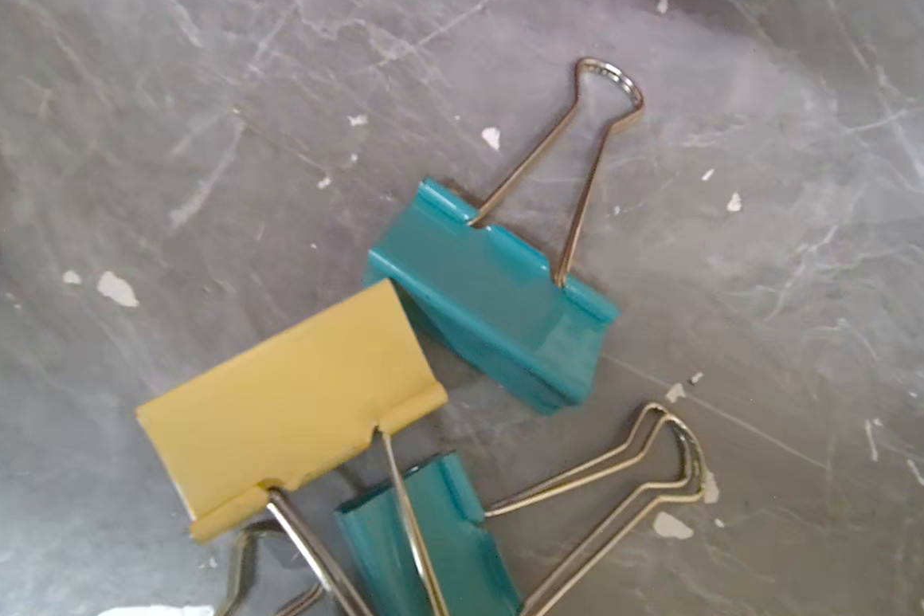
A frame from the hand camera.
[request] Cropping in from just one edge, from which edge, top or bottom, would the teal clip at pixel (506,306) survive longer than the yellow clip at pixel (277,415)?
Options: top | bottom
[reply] bottom
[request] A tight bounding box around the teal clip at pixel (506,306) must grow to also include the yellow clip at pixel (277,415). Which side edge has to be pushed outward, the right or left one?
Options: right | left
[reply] left
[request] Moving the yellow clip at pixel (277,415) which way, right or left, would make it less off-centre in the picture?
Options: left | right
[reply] right
